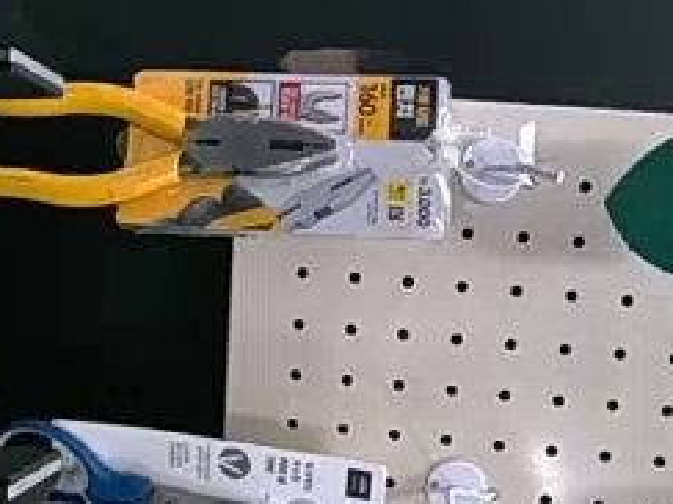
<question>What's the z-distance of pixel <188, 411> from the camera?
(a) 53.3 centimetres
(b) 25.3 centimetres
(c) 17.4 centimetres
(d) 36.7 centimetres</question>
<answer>(d)</answer>
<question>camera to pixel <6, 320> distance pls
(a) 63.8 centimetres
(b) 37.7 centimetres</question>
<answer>(b)</answer>
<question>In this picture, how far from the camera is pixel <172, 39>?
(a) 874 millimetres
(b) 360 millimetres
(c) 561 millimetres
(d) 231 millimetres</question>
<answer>(b)</answer>
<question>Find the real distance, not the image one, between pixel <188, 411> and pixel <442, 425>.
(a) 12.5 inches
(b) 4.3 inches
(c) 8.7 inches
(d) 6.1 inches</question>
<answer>(d)</answer>
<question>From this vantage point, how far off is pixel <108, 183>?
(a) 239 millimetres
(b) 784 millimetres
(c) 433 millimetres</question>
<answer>(a)</answer>
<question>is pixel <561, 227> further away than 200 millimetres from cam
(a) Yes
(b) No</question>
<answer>(a)</answer>
